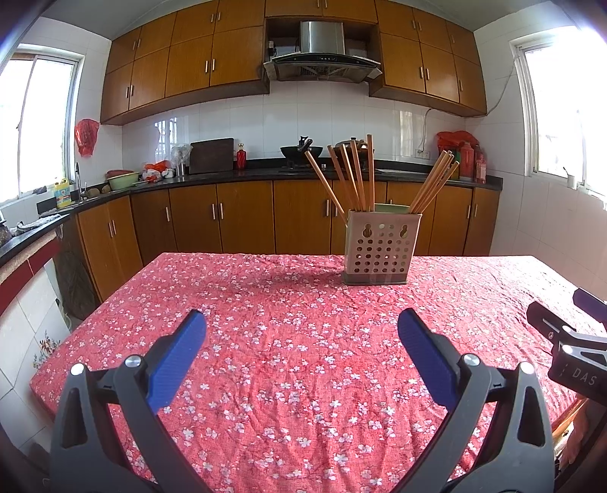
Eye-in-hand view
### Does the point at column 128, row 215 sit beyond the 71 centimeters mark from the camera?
yes

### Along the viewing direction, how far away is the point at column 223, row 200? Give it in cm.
149.9 centimeters

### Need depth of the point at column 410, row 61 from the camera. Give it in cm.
130.1 centimeters

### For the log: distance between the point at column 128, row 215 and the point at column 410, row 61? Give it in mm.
2596 millimeters

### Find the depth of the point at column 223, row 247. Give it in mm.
1630 millimeters

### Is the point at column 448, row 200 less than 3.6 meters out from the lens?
yes

